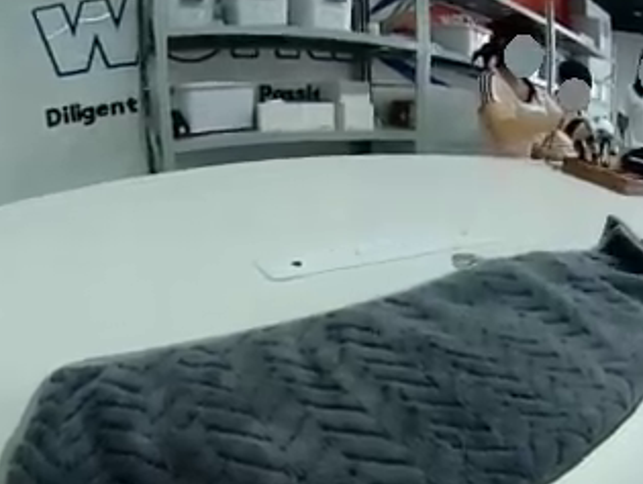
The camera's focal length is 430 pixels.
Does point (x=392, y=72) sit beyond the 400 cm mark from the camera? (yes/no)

No.

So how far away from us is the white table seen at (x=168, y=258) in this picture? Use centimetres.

Approximately 41 cm.

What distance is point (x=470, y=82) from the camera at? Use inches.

The camera is 129 in from point (x=470, y=82).

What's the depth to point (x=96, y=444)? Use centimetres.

Its depth is about 15 cm.

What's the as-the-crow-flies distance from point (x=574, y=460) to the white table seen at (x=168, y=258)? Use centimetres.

Close to 38 cm.

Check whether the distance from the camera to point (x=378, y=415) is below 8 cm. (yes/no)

No.

